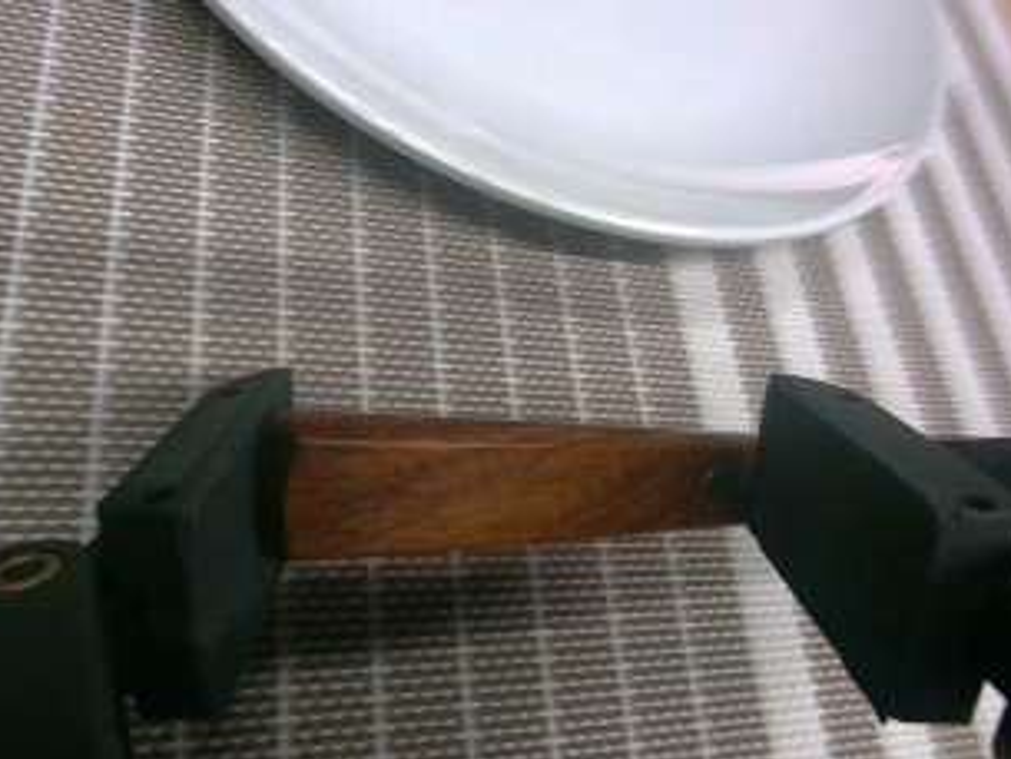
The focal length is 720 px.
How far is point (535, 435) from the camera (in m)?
0.086
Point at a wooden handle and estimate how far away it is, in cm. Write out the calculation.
Location: (406, 485)
Endpoints: (517, 425), (517, 541)
Size in pixels = 541 - 425 = 116 px
Real size ≈ 1.4 cm
Distance = focal length × real size / size in pixels = 720 × 1.4 / 116 = 8.7 cm
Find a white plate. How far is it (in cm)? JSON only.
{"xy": [720, 124], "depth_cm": 16.1}
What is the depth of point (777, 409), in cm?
9.1
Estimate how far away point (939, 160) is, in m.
0.191
